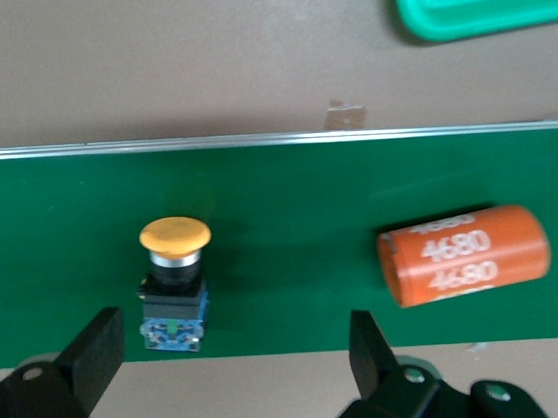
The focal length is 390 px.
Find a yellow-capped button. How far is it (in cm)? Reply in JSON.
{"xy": [175, 279], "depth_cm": 22.3}
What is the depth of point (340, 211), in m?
0.238
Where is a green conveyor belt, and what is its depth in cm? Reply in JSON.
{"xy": [292, 228], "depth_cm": 24.0}
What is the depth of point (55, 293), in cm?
24.8
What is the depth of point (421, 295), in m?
0.219
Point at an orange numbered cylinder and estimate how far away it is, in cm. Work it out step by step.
Position in the image: (462, 254)
Edge pixels: (456, 215), (472, 291)
Size in pixels = sqrt((472 - 456)^2 + (291 - 215)^2) = 78 px
True size ≈ 4.5 cm
Depth = focal length * true size / size in pixels = 390 * 4.5 / 78 = 22.5 cm
